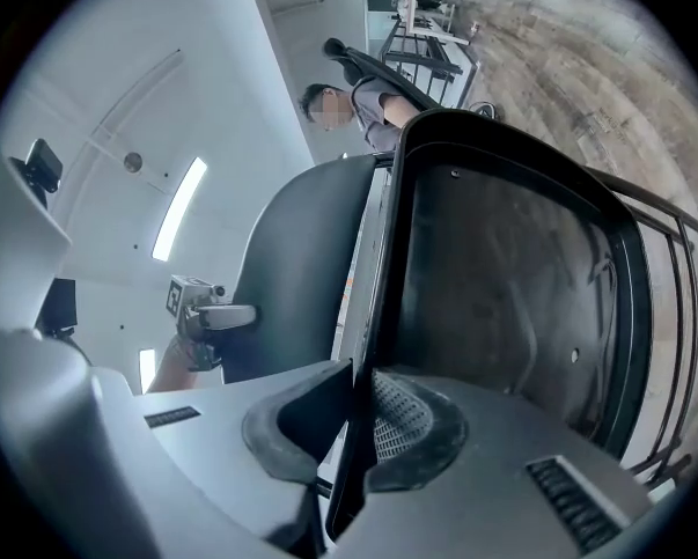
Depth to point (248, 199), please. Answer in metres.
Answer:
Approximately 3.07 meters
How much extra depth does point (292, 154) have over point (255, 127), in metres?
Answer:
Approximately 0.55 meters
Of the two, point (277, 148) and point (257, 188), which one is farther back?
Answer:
Point (257, 188)
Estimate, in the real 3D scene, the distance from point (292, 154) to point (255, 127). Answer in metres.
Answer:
Approximately 0.77 meters
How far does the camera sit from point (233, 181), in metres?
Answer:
Approximately 2.58 meters
